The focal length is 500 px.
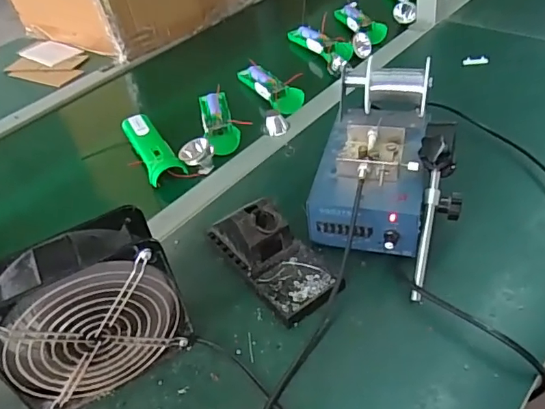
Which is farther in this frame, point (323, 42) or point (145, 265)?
point (323, 42)

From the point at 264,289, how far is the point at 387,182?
0.16m

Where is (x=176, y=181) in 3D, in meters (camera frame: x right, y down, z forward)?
(-0.130, -0.031, 0.673)

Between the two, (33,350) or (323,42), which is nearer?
(33,350)

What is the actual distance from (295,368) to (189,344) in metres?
0.10

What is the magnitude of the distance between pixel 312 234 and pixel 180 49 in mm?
588

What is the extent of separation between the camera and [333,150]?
55.3 centimetres

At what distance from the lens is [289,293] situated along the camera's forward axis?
50.2cm

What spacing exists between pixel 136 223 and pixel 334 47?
520 mm

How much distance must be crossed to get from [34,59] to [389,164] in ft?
2.55

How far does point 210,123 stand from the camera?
0.71m

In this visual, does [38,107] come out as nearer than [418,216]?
No

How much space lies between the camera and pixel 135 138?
712mm

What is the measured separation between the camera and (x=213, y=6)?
957mm

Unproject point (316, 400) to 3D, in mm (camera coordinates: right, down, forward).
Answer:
(37, 167, 427)

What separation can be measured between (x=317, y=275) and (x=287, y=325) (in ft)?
0.20

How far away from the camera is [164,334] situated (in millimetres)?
451

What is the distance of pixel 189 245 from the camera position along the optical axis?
1.902 ft

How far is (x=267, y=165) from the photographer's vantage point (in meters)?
0.66

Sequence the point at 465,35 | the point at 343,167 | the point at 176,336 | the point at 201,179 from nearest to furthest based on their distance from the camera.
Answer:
the point at 176,336 < the point at 343,167 < the point at 201,179 < the point at 465,35

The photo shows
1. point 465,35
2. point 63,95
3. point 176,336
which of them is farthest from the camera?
point 63,95

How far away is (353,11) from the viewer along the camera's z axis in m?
0.86

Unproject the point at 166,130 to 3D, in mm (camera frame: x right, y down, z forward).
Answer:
(-216, -150, 1020)
